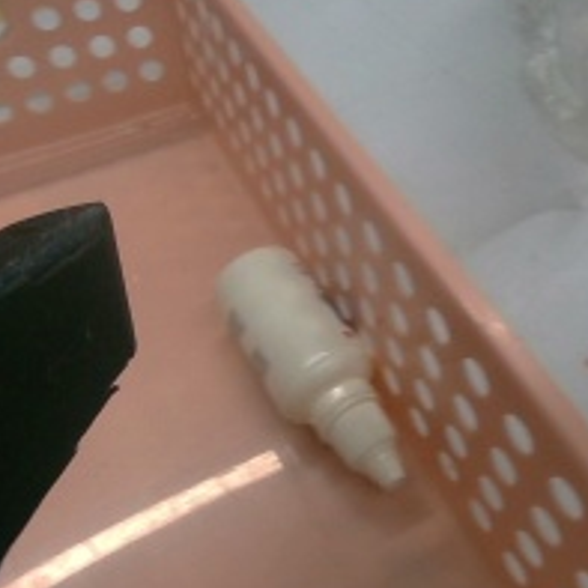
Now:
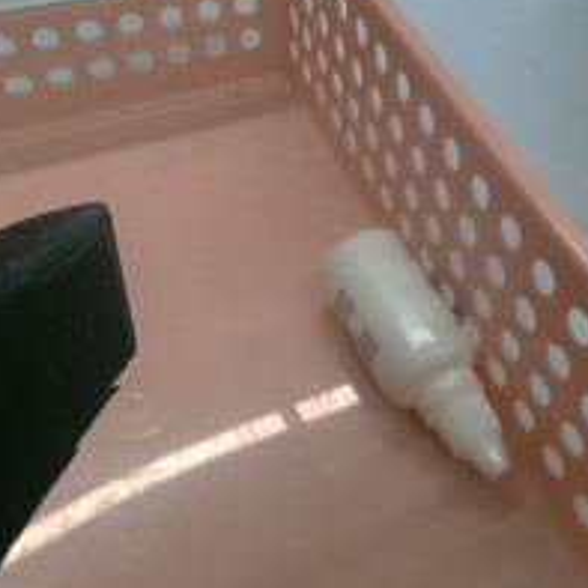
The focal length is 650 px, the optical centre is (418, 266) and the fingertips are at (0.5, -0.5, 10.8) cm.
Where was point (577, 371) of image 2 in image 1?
[446, 374]
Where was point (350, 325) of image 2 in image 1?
[242, 345]
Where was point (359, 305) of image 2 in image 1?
[248, 325]
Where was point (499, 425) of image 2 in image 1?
[394, 433]
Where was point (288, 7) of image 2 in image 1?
[181, 37]
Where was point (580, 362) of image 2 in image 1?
[446, 364]
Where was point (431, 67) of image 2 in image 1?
[291, 82]
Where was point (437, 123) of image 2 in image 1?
[302, 137]
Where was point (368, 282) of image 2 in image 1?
[256, 300]
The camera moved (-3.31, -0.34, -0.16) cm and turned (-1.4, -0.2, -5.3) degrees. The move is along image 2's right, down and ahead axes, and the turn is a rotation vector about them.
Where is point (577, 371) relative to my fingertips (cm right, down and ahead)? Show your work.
In image 1: (446, 374)
Lens distortion: small
Without the rotation = (446, 374) rotated by (1.4, 0.2, 5.3) degrees = (439, 360)
Shift in x = 439 − 577 = -138 px
Pixels from centre = 439 − 418 = 21 px
Depth = (focal length × move right − pixels from centre × move ahead) / shift = (650 × (-3.31) − 21 × (-0.16)) / (-138) = (-2151.5 − (-3.36)) / (-138) = -2148.14 / (-138) = 15.6 cm
Right of the camera = (x − centre x) × depth / focal length = (577 − 418) × 15.6 / 650 = 3.8 cm
Down from the camera = (y − centre y) × depth / focal length = (371 − 266) × 15.6 / 650 = 2.5 cm
Offset = (right, down, depth) − fingertips = (3.8, 2.5, 15.6) − (0.5, -0.5, 10.8) = (3.3, 3.0, 4.8) cm
If I closed now, would that point be between the fingertips? no
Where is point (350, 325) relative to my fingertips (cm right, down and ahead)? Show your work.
In image 1: (242, 345)
Lens distortion: small
Without the rotation = (242, 345) rotated by (1.4, 0.2, 5.3) degrees = (239, 312)
Shift in x = 239 − 350 = -111 px
Pixels from centre = 239 − 418 = -179 px
Depth = (focal length × move right − pixels from centre × move ahead) / shift = (650 × (-3.31) − (-179) × (-0.16)) / (-111) = (-2151.5 − 28.64) / (-111) = -2180.14 / (-111) = 19.6 cm
Right of the camera = (x − centre x) × depth / focal length = (350 − 418) × 19.6 / 650 = -2.1 cm
Down from the camera = (y − centre y) × depth / focal length = (325 − 266) × 19.6 / 650 = 1.8 cm
Offset = (right, down, depth) − fingertips = (-2.1, 1.8, 19.6) − (0.5, -0.5, 10.8) = (-2.6, 2.3, 8.8) cm
If I closed now, would that point be between the fingertips? no
